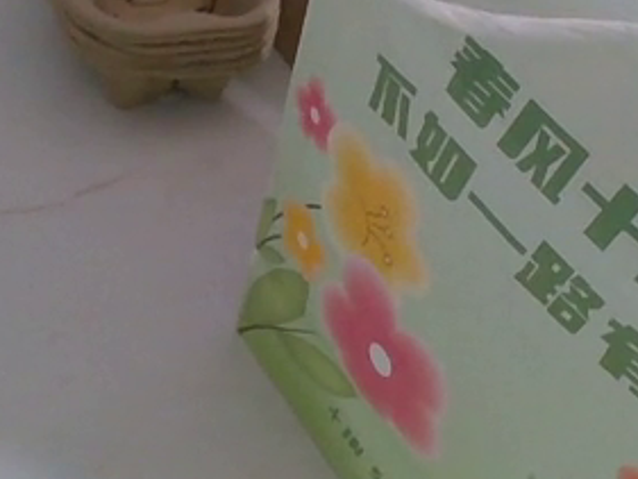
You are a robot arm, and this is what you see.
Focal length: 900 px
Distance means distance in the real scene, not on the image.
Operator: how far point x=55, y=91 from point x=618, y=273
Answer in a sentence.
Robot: I get 35.3 centimeters.
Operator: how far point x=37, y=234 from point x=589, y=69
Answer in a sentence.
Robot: I get 30.0 centimeters.
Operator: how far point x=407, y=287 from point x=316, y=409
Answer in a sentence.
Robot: I get 11.3 centimeters.
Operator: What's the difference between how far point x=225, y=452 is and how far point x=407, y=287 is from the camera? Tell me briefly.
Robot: Around 10.0 centimeters deeper.
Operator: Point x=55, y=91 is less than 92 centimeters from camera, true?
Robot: Yep
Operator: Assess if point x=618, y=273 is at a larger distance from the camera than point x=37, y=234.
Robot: Nope
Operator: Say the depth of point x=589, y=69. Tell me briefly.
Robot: Depth: 17.5 centimeters.
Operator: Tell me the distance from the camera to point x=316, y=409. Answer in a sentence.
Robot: I'd say 36.2 centimeters.
